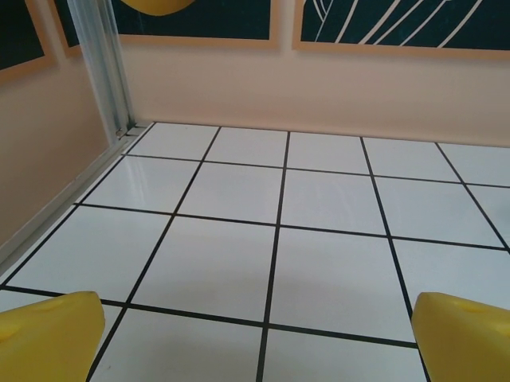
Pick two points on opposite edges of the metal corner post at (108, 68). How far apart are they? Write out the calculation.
True size ≈ 5.1 cm
Edges: (88, 74), (122, 65)
Size in the image = √((122 - 88)² + (74 - 65)²) = 35 px
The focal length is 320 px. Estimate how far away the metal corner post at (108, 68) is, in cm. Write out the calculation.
Distance from the camera = focal length × true size / size in the image = 320 × 5.1 / 35 = 46.6 cm
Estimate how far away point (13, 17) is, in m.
0.323
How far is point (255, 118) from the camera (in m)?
0.484
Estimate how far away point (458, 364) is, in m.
0.074
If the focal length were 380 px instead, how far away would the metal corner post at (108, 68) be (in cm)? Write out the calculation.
Distance from the camera = focal length × true size / size in the image = 380 × 5.1 / 35 = 55.4 cm
